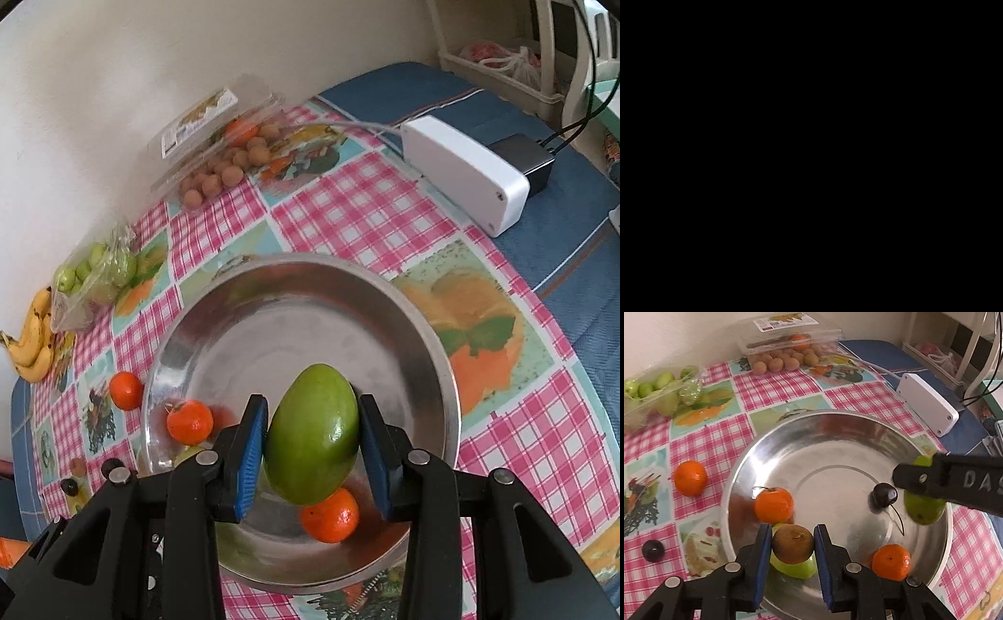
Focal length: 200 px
Please give distance of the spot at pixel (844, 329) from the spot at pixel (782, 530). [inches] No need to be exact. Write numbers in words. Answer: Twenty inches.
Of the spot at pixel (742, 526) and the spot at pixel (884, 321), which one is farther from the camera? Answer: The spot at pixel (884, 321).
Estimate the distance from the camera to the spot at pixel (844, 329). [inches] No need to be exact. Write numbers in words. Answer: Seventeen inches.
Taking the spot at pixel (747, 587) as the closer one, how much farther is the spot at pixel (782, 530) (inches)? No need to be exact. Write numbers in words. Answer: Two inches.
Taking depth into account, what's the distance between the spot at pixel (747, 587) and the spot at pixel (742, 526) (inches)? No need to be exact. Write numbers in words. Answer: Five inches.
Camera-to-spot at pixel (749, 577) range (inches)? No need to be exact. Write numbers in words. Answer: Three inches.
What is the distance between the camera and the spot at pixel (805, 518) (inches)? No need to be exact. Write numbers in words. Answer: Eight inches.
